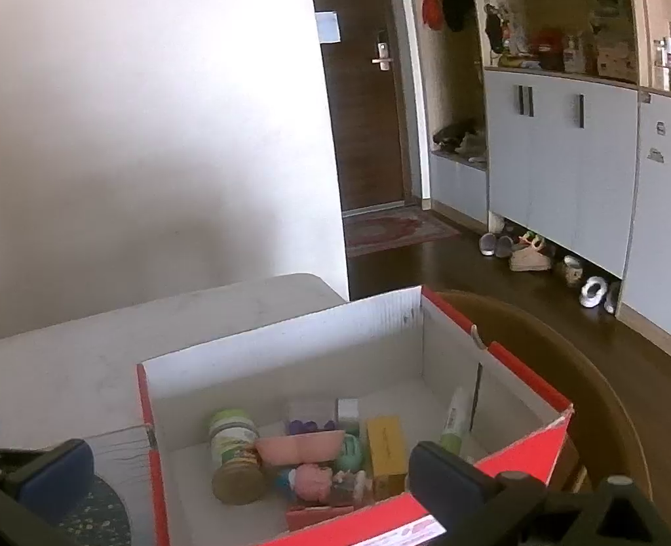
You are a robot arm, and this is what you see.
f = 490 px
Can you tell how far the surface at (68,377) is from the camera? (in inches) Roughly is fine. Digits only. 22
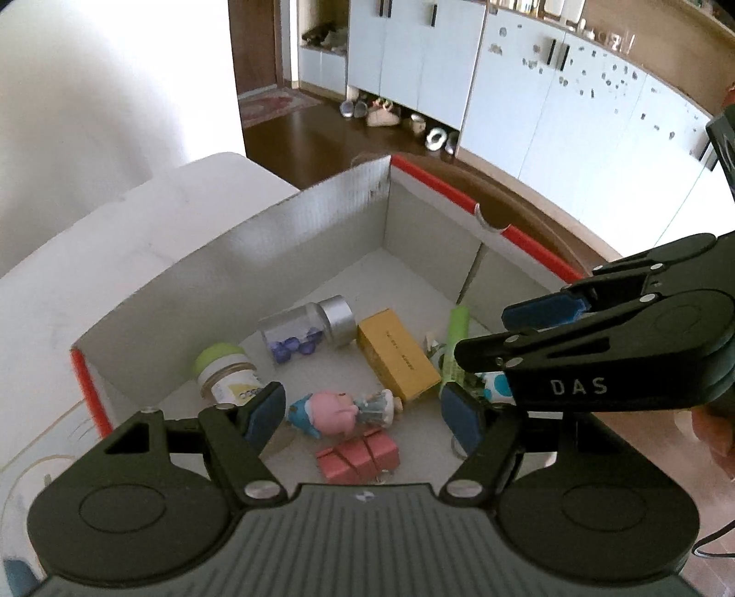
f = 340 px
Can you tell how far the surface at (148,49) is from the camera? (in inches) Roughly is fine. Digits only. 25
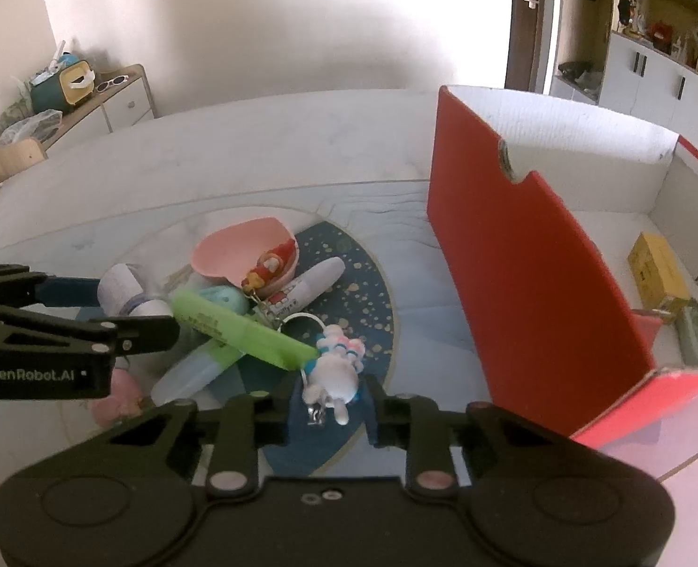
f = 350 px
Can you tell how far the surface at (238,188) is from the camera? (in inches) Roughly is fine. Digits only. 13
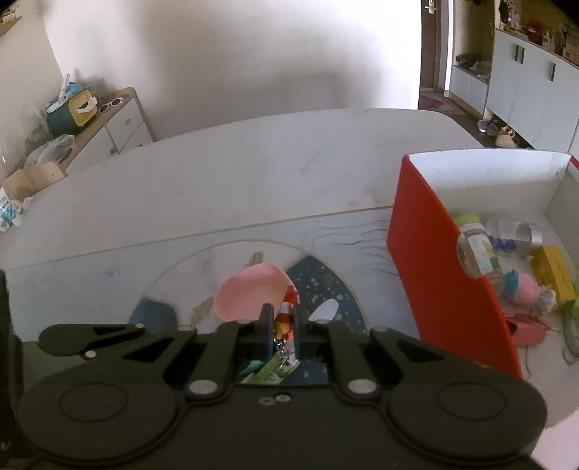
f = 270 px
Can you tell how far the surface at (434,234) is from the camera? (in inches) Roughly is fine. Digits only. 7
